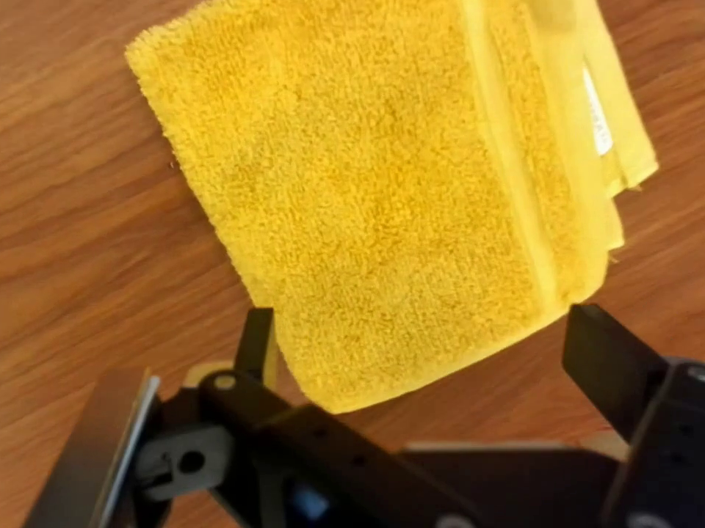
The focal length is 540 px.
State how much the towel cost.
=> The photo can't show what the towel cost, so I can't tell.
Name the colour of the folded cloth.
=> The folded cloth is yellow.
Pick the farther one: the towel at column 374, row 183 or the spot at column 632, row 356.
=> towel at column 374, row 183
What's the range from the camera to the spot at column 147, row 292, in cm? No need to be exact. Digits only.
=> 25
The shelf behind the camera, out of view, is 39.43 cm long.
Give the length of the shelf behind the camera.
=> 39.43 cm
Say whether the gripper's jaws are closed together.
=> No, the jaws are spread apart.
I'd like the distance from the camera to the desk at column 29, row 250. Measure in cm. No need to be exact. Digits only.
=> 24
